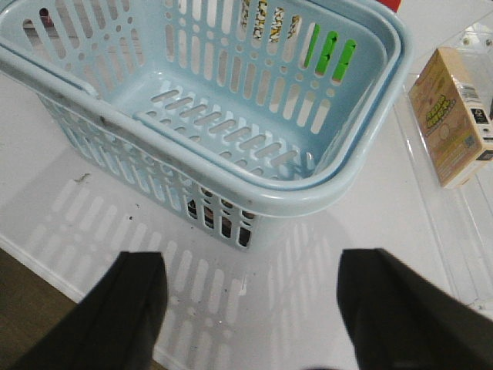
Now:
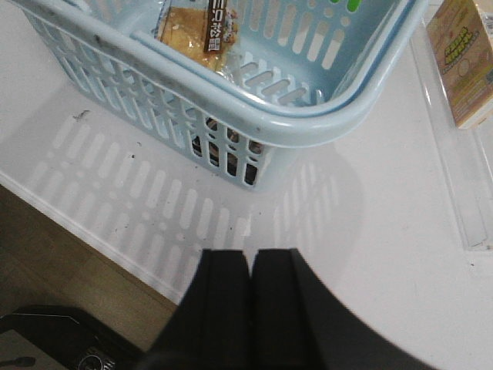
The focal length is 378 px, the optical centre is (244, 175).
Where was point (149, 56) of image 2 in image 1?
[149, 136]
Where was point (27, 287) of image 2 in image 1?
[15, 347]
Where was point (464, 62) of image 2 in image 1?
[445, 127]
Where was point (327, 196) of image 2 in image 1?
[320, 255]
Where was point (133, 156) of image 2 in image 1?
[131, 217]
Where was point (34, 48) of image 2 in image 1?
[39, 115]
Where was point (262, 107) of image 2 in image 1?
[253, 182]
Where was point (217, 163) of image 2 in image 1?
[212, 225]
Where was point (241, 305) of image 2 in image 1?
out of view
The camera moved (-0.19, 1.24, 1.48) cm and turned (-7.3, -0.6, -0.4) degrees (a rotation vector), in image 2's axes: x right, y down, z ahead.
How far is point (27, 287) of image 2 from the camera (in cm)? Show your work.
Same point in image 1: (15, 347)
Lens distortion: small
Corrected for the turn = (15, 347) rotated by (7.3, 0.6, 0.4) degrees = (30, 289)
Shift in x = 30 - 27 = 3 px, too small to triangulate
Estimated depth ≈ 106.2 cm
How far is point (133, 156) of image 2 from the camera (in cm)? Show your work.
Same point in image 1: (131, 217)
Lens distortion: small
Corrected for the turn = (131, 217) rotated by (7.3, 0.6, 0.4) degrees = (136, 168)
Shift in y = 168 - 156 = 12 px
Pixels from centre = 168 - 175 = -7 px
Depth = (focal length × move down - pixels from centre × move ahead) / shift = (378 × 1.24 - (-7) × 1.48) / 12 = (468.72 - (-10.36)) / 12 = 479.08 / 12 = 39.9 cm
